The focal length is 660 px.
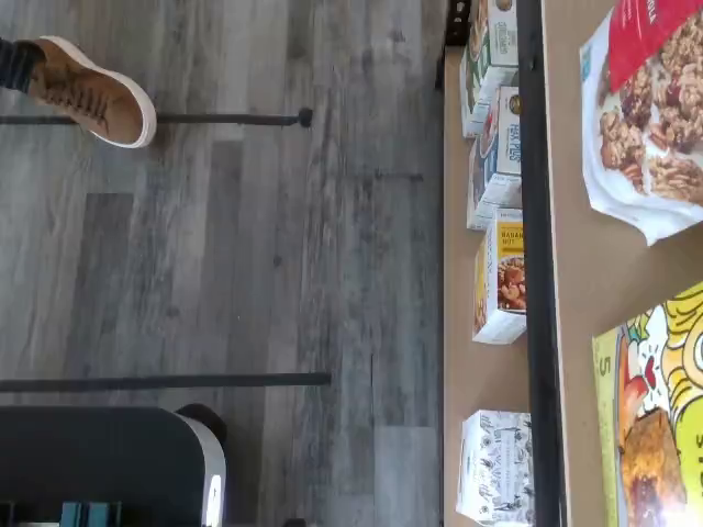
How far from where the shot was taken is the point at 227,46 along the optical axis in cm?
119.3

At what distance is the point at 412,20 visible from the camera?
119.6 centimetres

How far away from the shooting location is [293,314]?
106.1 cm

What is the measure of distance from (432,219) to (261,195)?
0.289 m

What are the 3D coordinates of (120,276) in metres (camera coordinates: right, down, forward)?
(-0.395, 0.001, 1.092)

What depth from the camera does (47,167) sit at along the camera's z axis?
115.1 centimetres

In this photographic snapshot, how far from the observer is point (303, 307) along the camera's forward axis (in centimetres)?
106.3

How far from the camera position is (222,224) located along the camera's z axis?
1.107 meters

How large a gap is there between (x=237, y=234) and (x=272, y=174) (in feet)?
0.394

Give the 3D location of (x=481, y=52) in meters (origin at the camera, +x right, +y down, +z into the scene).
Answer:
(0.160, -0.295, 0.880)

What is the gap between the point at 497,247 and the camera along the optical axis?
30.69 inches

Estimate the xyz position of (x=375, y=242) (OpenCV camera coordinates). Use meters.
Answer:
(0.023, -0.055, 1.085)

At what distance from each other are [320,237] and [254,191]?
0.141 meters

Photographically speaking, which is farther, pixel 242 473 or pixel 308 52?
pixel 308 52

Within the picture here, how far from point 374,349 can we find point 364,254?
0.518 ft

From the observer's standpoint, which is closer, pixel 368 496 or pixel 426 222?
pixel 368 496

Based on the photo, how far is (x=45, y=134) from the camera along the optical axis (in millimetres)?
1168

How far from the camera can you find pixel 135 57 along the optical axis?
119.5 centimetres

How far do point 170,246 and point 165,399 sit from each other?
0.249 metres

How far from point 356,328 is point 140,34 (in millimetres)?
672

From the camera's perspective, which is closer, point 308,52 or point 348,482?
point 348,482
